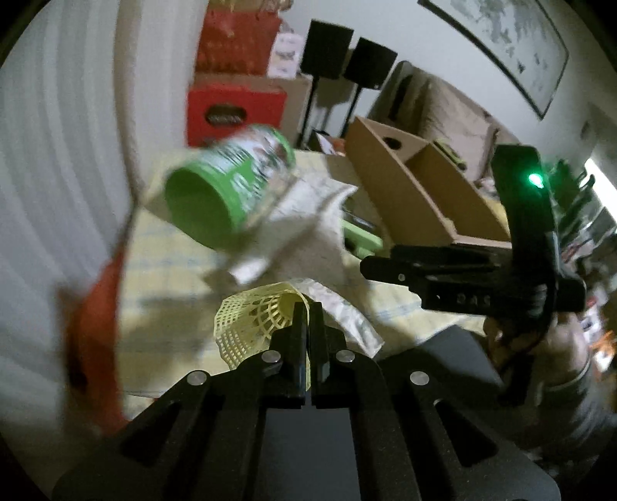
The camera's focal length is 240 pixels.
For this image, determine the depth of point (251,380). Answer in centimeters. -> Roughly 6.5 centimeters.
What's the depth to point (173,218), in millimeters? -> Roughly 251 millimeters.
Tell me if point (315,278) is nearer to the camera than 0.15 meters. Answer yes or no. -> No.
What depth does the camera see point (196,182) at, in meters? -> Roughly 0.195 meters.
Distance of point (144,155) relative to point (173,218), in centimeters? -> Roughly 15.2 centimeters.
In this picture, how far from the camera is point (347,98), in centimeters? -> Roughly 101.9 centimeters.
